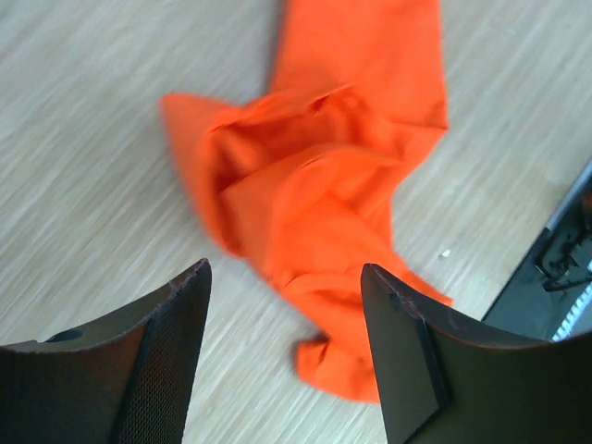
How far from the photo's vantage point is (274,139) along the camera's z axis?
0.913ft

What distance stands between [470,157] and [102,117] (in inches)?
13.57

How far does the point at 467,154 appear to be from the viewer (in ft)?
1.237

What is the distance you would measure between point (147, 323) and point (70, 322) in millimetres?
243

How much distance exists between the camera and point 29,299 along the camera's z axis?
0.265 metres

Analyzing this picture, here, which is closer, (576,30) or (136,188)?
(136,188)

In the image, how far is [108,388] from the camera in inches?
2.56

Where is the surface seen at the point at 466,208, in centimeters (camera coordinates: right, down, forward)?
(18.1, -1.7, 38.6)

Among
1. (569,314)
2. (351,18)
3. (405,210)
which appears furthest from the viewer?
(569,314)

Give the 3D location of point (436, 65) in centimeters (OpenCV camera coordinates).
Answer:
(12.9, -14.8, 33.5)

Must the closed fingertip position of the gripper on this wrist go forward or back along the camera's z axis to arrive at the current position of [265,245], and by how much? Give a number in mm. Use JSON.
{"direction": "forward", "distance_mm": 103}

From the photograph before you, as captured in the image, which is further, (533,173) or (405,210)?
(533,173)

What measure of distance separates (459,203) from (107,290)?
1.123 feet

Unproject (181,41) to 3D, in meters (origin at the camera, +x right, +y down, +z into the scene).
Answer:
(-0.088, -0.141, 0.277)

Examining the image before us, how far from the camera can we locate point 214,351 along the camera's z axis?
315 mm

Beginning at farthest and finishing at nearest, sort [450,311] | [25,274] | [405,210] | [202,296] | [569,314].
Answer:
[569,314] > [405,210] > [25,274] > [202,296] > [450,311]

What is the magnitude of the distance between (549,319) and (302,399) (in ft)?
1.064

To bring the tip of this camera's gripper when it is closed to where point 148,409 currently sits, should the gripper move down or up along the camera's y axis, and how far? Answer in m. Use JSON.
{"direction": "down", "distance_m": 0.025}

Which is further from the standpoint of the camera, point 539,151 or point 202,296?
point 539,151

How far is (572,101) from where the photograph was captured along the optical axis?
1.365 feet

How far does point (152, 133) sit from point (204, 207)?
77 millimetres

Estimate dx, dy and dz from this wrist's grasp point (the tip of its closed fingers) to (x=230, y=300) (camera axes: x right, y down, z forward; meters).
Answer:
(-0.054, 0.048, 0.165)

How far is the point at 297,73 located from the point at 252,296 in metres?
0.191

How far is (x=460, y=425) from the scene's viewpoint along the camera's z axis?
2.73 inches

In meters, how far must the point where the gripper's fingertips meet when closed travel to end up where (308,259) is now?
0.153

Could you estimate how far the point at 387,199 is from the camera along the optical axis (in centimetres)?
33.3

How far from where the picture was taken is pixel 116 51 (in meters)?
0.264
